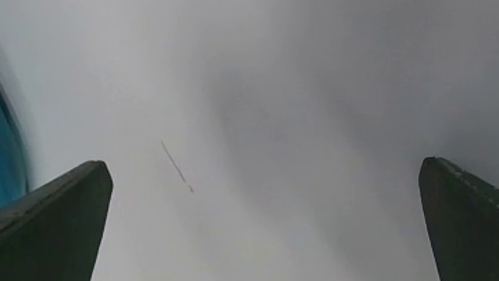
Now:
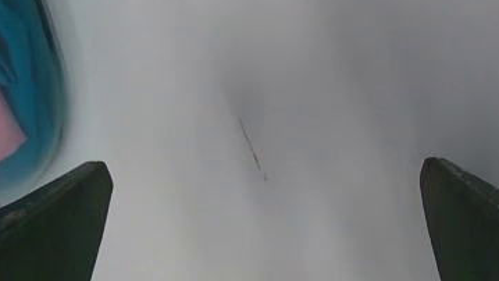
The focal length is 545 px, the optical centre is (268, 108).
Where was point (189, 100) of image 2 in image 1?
[121, 135]
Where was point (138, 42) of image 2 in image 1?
[72, 93]
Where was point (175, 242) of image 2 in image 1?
[137, 268]
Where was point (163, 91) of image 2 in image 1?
[99, 131]
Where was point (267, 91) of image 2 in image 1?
[176, 111]
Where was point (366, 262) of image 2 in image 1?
[281, 244]
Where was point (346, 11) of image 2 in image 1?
[218, 29]
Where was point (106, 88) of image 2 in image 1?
[56, 140]
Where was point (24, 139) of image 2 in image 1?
out of view
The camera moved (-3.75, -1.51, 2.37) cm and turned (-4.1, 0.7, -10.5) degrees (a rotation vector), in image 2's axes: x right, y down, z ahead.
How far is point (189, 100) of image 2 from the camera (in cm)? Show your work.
Match in image 1: (121, 135)
Lens distortion: small
Without the rotation = (121, 135) rotated by (4.1, -0.7, 10.5) degrees = (115, 68)
Shift in x = 115 - 189 = -74 px
Pixels from centre = 115 - 268 = -153 px
Depth = (focal length * move right - pixels from centre * move ahead) / shift = (545 * (-3.75) - (-153) * 2.37) / (-74) = (-2043.75 - (-362.61)) / (-74) = -1681.14 / (-74) = 22.7 cm
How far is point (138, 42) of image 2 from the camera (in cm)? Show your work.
Match in image 1: (72, 93)
Lens distortion: small
Without the rotation = (72, 93) rotated by (4.1, -0.7, 10.5) degrees = (73, 17)
Shift in x = 73 - 138 = -65 px
Pixels from centre = 73 - 268 = -195 px
Depth = (focal length * move right - pixels from centre * move ahead) / shift = (545 * (-3.75) - (-195) * 2.37) / (-65) = (-2043.75 - (-462.15)) / (-65) = -1581.6 / (-65) = 24.3 cm
